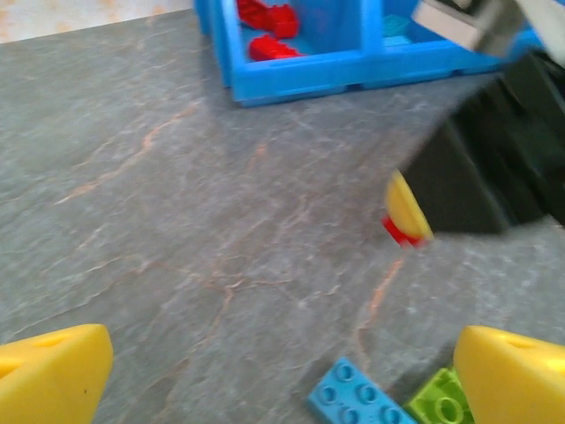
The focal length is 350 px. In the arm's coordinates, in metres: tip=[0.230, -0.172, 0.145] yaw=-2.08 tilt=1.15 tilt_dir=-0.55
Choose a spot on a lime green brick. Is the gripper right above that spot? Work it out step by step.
Lime green brick: pixel (440, 402)
Going straight down, the gripper lands: below the picture
Error right in the picture ≈ 0.097 m
Error up in the picture ≈ 0.009 m
Picture right, in the arm's axes = (cos(yaw), sin(yaw)) = (cos(-2.08), sin(-2.08)) = (-0.487, -0.873)
Picture up, in the arm's axes = (-sin(yaw), cos(yaw)) = (0.873, -0.487)
Move = error right × picture right + error up × picture up = 0.097 × (-0.487, -0.873) + 0.009 × (0.873, -0.487) = (-0.039, -0.089) m
Goal = tip + move = (0.230, -0.172) + (-0.039, -0.089) = (0.191, -0.261) m
Distance to move = √((-0.039)² + (-0.089)²) = 0.097 m
Lined up (within 0.02 m)? 0.097 ≥ 0.02, so no
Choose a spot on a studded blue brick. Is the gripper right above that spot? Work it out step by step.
Studded blue brick: pixel (346, 397)
Going straight down, the gripper lands: below the picture
Error right in the picture ≈ 0.045 m
Error up in the picture ≈ 0.011 m
Picture right, in the arm's axes = (cos(yaw), sin(yaw)) = (cos(-2.08), sin(-2.08)) = (-0.487, -0.873)
Picture up, in the arm's axes = (-sin(yaw), cos(yaw)) = (0.873, -0.487)
Move = error right × picture right + error up × picture up = 0.045 × (-0.487, -0.873) + 0.011 × (0.873, -0.487) = (-0.012, -0.045) m
Goal = tip + move = (0.230, -0.172) + (-0.012, -0.045) = (0.218, -0.217) m
Distance to move = √((-0.012)² + (-0.045)²) = 0.047 m
Lined up (within 0.02 m)? 0.047 ≥ 0.02, so no
